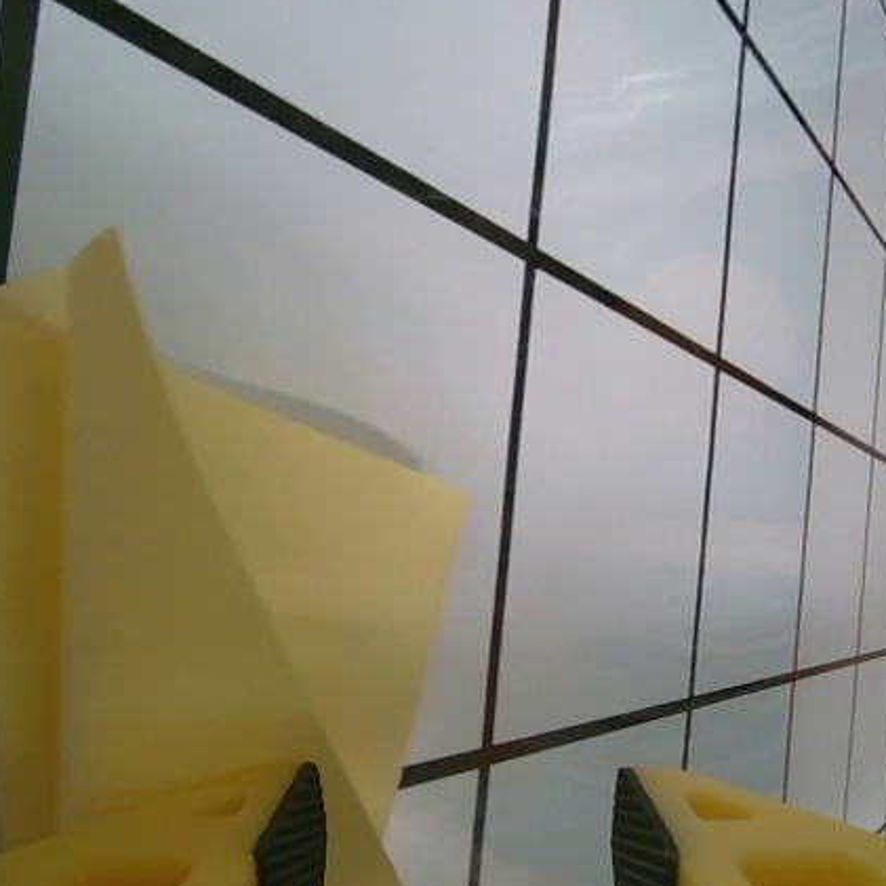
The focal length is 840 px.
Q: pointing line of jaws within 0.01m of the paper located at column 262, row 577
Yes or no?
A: No
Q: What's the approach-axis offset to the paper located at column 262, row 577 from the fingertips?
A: 2.6cm
